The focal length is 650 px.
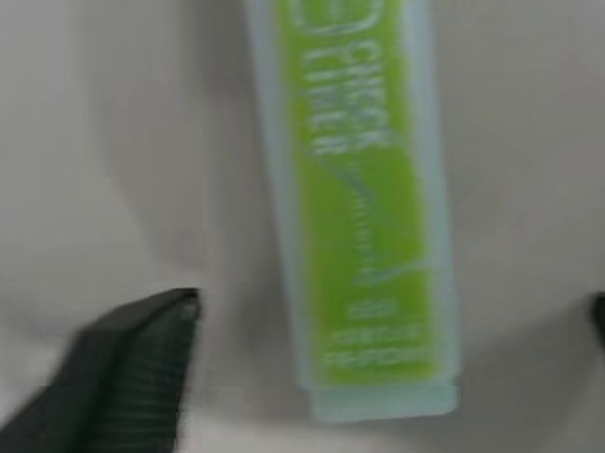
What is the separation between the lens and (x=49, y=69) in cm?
9.7

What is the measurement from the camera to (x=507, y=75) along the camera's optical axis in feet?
0.288

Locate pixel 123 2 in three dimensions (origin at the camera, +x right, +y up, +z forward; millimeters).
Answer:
(-25, 31, 92)

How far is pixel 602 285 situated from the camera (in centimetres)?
9.3

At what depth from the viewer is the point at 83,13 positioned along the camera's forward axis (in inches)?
3.70

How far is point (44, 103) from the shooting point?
0.099 meters

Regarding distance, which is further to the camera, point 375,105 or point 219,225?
point 219,225

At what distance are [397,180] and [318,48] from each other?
0.71 inches

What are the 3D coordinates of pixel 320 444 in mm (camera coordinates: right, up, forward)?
(3, -36, 104)

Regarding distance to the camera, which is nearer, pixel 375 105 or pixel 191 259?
pixel 375 105

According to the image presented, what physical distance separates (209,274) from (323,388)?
1.01 inches

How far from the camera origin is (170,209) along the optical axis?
99mm

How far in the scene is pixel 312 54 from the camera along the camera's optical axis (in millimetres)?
76

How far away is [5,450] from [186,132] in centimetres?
4.9

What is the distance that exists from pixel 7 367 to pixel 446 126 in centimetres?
8.2

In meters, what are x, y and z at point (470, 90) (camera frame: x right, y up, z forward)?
(0.023, 0.019, 0.089)

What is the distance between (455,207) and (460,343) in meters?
0.022

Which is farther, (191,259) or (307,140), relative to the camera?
(191,259)

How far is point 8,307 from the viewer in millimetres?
109

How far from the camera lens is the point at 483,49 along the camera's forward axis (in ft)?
0.287
